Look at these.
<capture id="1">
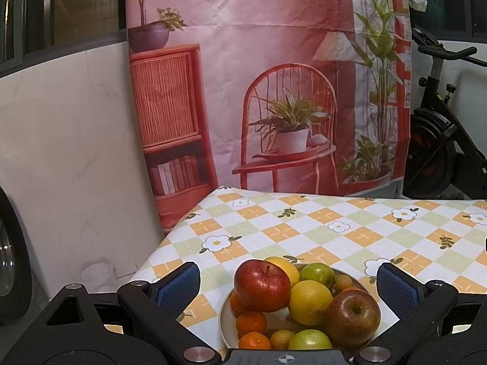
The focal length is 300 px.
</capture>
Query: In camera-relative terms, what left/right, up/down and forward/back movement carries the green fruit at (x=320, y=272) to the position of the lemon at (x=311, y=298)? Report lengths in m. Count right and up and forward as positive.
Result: [-0.017, -0.014, -0.063]
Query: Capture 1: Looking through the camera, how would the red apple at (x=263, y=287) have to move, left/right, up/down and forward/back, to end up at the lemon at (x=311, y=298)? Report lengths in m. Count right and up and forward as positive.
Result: [0.055, -0.015, 0.007]
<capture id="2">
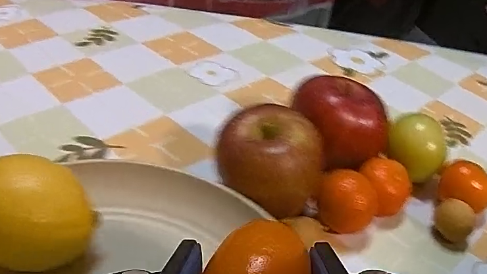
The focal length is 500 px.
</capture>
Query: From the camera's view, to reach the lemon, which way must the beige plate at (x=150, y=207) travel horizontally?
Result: left
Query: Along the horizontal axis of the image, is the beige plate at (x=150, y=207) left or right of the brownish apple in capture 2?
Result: left
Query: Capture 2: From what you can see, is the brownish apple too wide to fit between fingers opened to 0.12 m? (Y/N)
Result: N.
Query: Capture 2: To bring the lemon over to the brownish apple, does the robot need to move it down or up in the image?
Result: up
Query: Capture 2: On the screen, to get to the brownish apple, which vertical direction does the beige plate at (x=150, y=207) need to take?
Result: up
